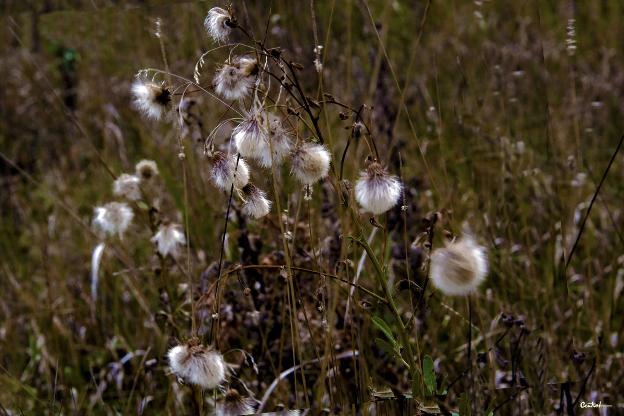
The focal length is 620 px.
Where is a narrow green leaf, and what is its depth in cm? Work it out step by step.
Position in the image: (429, 375)
Edge pixels: (427, 355), (431, 394)
Size in pixels = sqrt((431 - 427)^2 + (394 - 355)^2) = 39 px
Real size: about 2.1 cm
Depth = focal length * real size / size in pixels = 620 * 2.1 / 39 = 33.4 cm
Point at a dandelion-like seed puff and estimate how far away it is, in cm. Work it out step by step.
Position in the image: (458, 267)
Edge pixels: (436, 284), (484, 247)
Size in pixels = sqrt((484 - 436)^2 + (284 - 247)^2) = 61 px
Real size: about 2.7 cm
Depth = focal length * real size / size in pixels = 620 * 2.7 / 61 = 27.4 cm
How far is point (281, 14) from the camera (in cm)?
37.4
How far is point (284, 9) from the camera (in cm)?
37.8
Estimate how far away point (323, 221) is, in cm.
39.0
